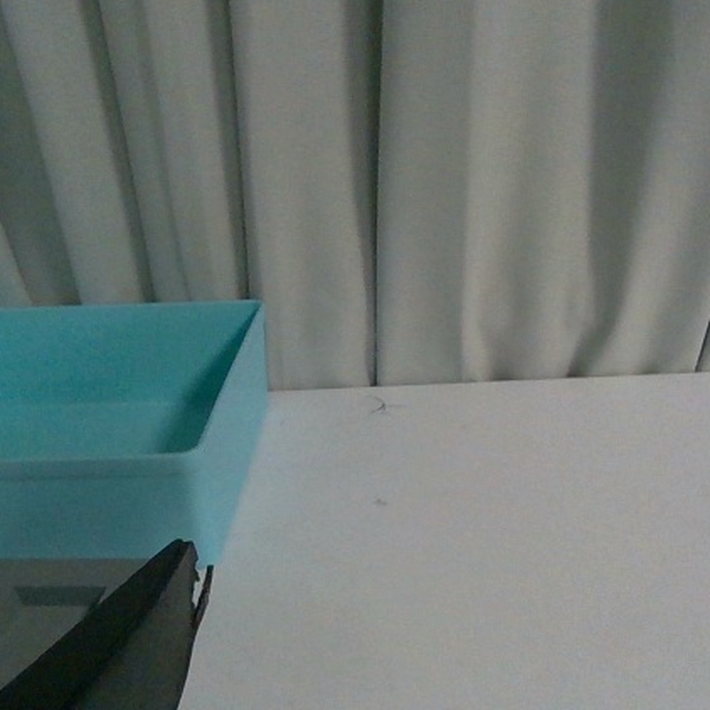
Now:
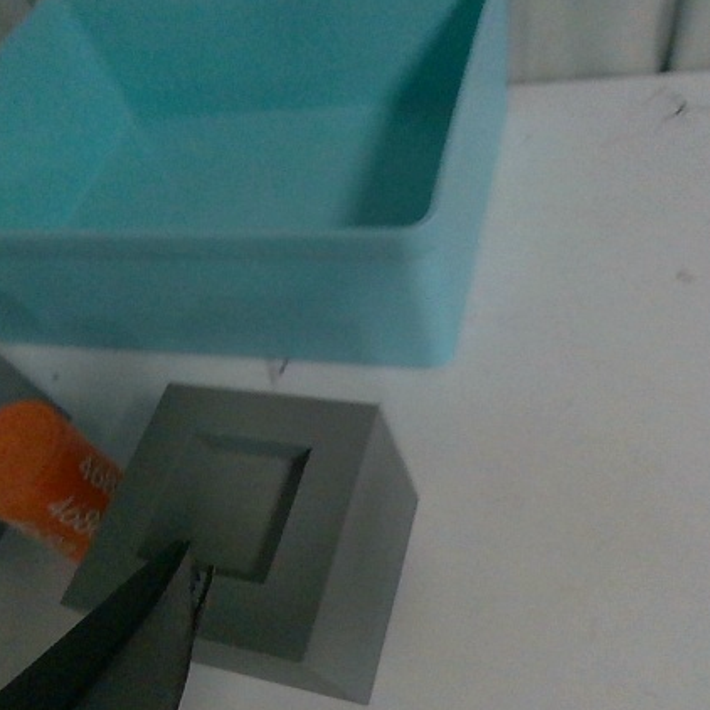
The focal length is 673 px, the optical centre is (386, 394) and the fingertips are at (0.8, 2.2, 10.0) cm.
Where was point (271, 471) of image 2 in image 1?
[72, 615]
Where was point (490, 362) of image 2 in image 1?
[246, 561]
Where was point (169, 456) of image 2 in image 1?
out of view
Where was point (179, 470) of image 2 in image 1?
out of view
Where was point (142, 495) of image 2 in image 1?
out of view
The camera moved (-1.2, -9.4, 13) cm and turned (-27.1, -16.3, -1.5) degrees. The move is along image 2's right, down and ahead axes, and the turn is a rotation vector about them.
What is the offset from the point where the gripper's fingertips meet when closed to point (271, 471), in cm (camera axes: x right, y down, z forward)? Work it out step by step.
In image 1: (72, 615)
Lens distortion: small
Without the rotation = (72, 615) rotated by (27.1, 16.3, 1.5) degrees = (291, 277)
Shift in y = 277 - 471 = -194 px
Pixels from centre = 277 - 394 = -117 px
Depth = (focal length * move down - pixels from centre * move ahead) / shift = (673 * (-9.4) - (-117) * 13) / (-194) = (-6326.2 - (-1521)) / (-194) = -4805.2 / (-194) = 24.8 cm
Right of the camera = (x - centre x) * depth / focal length = (271 - 386) * 24.8 / 673 = -4.2 cm
Down from the camera = (y - centre y) * depth / focal length = (471 - 394) * 24.8 / 673 = 2.8 cm
Offset = (right, down, depth) - fingertips = (-4.2, 2.8, 24.8) - (0.8, 2.2, 10.0) = (-5.0, 0.6, 14.8) cm
Between the fingers? no
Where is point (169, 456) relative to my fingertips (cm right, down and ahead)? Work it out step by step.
In image 1: out of view, so can't triangulate
Estimated depth: about 25.0 cm
Right of the camera = (x - centre x) * depth / focal length = (169 - 386) * 25.0 / 673 = -8.1 cm
Down from the camera = (y - centre y) * depth / focal length = (456 - 394) * 25.0 / 673 = 2.3 cm
Offset = (right, down, depth) - fingertips = (-8.1, 2.3, 25.0) - (0.8, 2.2, 10.0) = (-8.9, 0.1, 15.0) cm
Between the fingers? no
